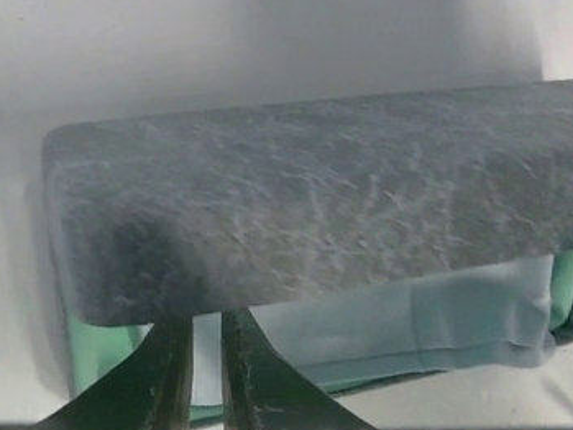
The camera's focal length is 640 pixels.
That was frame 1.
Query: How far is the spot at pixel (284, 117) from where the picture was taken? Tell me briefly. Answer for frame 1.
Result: Approximately 0.13 m.
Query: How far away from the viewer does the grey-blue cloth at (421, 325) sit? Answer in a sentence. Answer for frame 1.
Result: It's 0.20 m away.
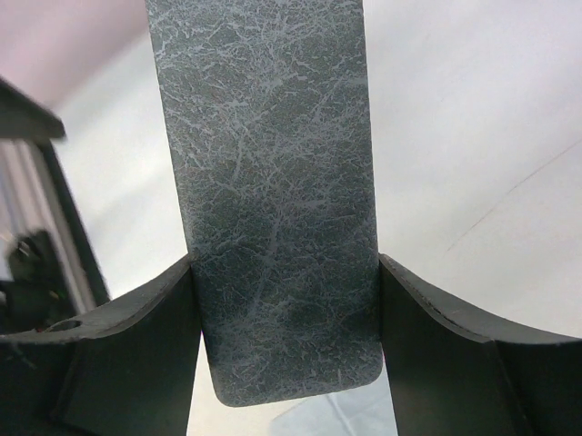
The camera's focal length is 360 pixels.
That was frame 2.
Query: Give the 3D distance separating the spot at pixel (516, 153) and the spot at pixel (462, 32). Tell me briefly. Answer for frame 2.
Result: Looks like 0.14 m.
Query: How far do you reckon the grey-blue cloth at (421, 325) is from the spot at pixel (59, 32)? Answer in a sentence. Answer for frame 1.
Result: The distance is about 0.13 m.
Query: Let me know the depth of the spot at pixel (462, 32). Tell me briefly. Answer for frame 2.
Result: Roughly 0.35 m from the viewpoint.
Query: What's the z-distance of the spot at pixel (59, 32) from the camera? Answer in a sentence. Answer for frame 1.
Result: The spot at pixel (59, 32) sits about 0.15 m away.
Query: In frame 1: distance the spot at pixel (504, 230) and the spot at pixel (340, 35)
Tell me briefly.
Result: Looks like 0.09 m.
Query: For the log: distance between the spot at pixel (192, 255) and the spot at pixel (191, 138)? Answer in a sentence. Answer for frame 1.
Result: They're about 0.04 m apart.
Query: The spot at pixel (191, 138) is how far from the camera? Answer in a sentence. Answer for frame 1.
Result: Its depth is about 0.11 m.
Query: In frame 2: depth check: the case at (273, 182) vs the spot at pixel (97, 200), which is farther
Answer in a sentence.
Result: It's the spot at pixel (97, 200).
